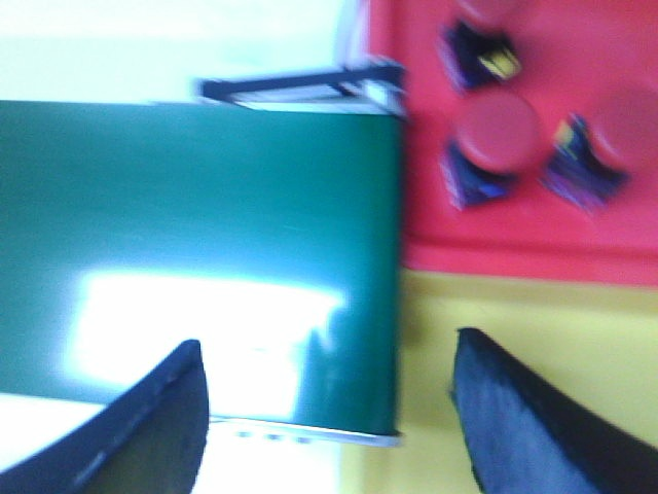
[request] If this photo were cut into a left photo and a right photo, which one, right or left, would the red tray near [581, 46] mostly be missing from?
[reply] left
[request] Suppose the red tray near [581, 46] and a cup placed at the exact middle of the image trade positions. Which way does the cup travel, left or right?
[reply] right
